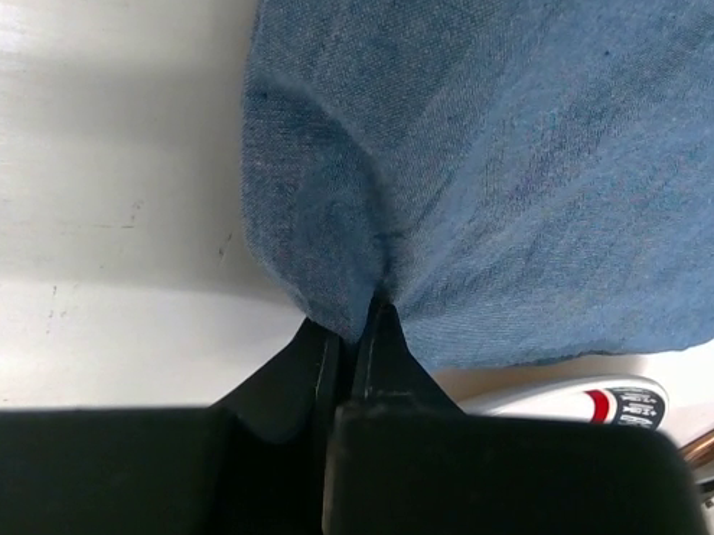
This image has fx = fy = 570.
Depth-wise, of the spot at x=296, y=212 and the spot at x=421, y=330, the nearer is the spot at x=296, y=212.
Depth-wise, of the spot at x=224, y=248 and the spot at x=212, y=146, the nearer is the spot at x=212, y=146.
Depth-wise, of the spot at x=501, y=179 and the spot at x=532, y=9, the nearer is the spot at x=532, y=9.
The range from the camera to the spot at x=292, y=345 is 4 inches.
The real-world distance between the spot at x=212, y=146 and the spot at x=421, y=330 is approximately 3 inches.
